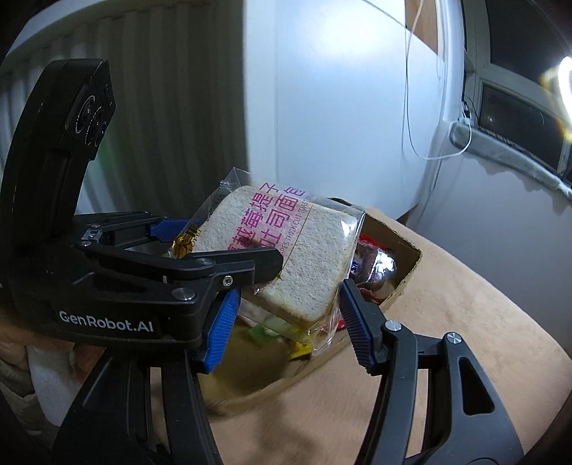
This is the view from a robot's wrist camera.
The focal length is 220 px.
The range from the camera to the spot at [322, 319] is 11 cm.
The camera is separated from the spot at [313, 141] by 28 cm.
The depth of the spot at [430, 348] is 6 cm.
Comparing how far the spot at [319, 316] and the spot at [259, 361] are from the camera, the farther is the spot at [259, 361].
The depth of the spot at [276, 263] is 12 cm.
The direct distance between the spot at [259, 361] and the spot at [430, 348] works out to 16 cm.
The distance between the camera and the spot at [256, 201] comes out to 15 cm.
